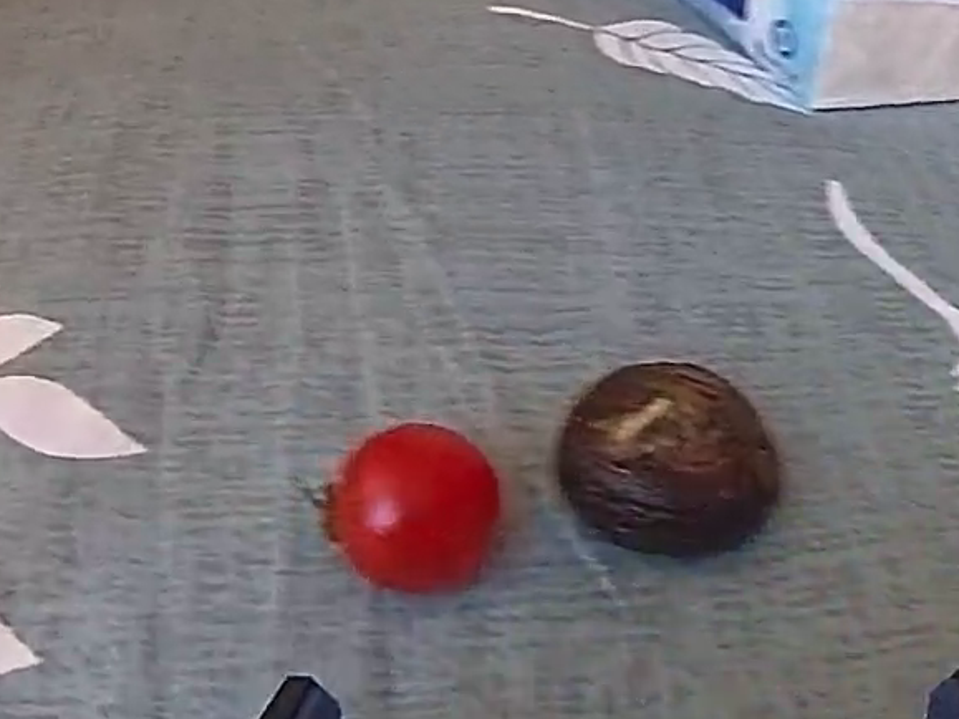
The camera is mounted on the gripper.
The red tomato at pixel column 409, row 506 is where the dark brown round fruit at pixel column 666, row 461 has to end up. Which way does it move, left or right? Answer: left
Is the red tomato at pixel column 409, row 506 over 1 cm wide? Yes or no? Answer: yes
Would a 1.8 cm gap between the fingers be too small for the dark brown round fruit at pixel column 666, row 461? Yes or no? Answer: yes
